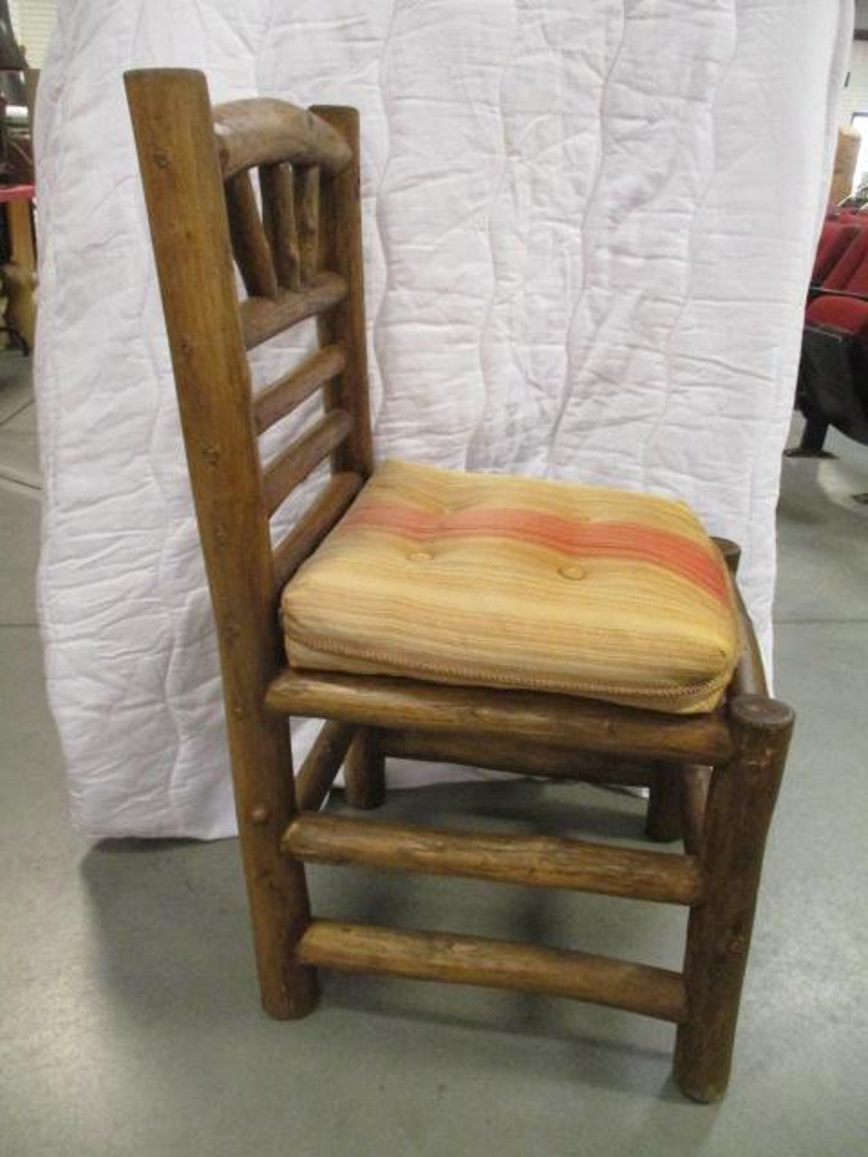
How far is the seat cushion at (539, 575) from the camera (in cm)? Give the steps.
Endpoints: (287, 584), (740, 638)
Real span: about 31.8 cm
Span in pixels = sqrt((740 - 287)^2 + (638 - 584)^2) = 456 px
Focal length: about 900 px
Distance = focal length * real span / span in pixels = 900 * 31.8 / 456 = 62.8 cm
